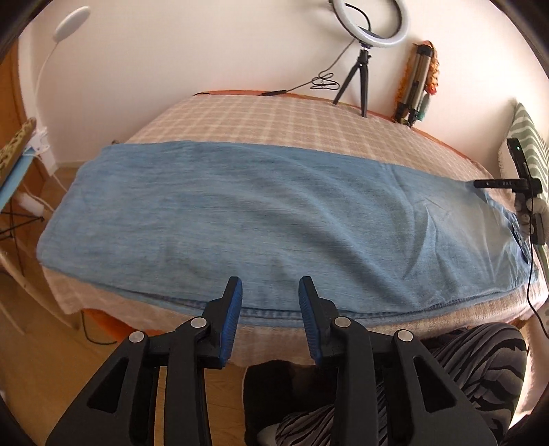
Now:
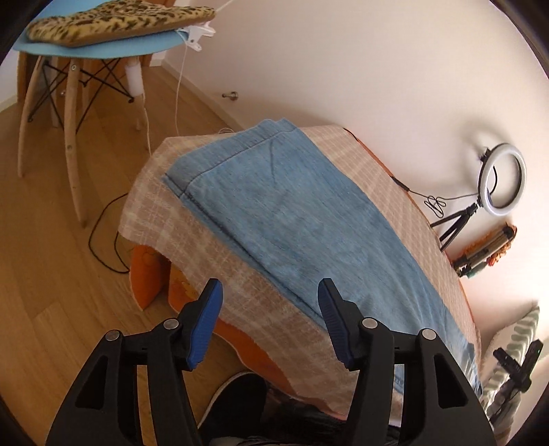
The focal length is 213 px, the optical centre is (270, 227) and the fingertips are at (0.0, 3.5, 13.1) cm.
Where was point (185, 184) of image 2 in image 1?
[41, 260]
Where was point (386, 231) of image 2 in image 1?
[217, 152]
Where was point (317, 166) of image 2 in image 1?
[120, 164]
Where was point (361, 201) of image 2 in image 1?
[175, 151]
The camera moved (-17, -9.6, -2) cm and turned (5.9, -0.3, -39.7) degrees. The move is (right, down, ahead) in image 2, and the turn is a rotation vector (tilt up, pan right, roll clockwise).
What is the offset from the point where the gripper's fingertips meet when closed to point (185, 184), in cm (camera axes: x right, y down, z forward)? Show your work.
Match in image 1: (41, 260)
Lens distortion: too large to triangulate
Depth by eye: about 17.5 cm
Right of the camera: about -7.5 cm
Down from the camera: about -3.8 cm
From the fingertips = (right, down, depth) - fingertips = (-7.5, -3.8, 17.5) - (0.0, 3.5, 13.1) = (-7.5, -7.3, 4.4) cm
Is that point where the fingertips would close? no
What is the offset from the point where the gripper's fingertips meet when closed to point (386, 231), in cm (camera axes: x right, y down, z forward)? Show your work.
Match in image 1: (217, 152)
Lens distortion: too large to triangulate
Depth by eye: about 29.5 cm
Right of the camera: about 18.0 cm
Down from the camera: about 0.7 cm
From the fingertips = (right, down, depth) - fingertips = (18.0, 0.7, 29.5) - (0.0, 3.5, 13.1) = (18.0, -2.8, 16.4) cm
Is that point where the fingertips would close? no
